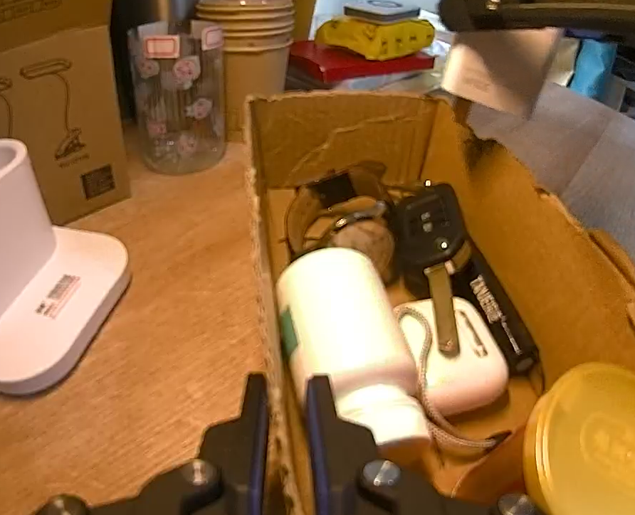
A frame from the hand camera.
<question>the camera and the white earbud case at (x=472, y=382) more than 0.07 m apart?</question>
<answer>Yep.</answer>
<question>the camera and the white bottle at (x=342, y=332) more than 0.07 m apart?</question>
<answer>Yep.</answer>
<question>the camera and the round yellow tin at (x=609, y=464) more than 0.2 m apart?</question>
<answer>Nope.</answer>
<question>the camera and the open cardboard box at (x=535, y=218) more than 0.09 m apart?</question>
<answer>Yep.</answer>
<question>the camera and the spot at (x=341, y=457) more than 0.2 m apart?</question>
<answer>Nope.</answer>
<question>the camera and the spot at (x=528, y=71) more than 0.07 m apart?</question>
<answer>Yep.</answer>
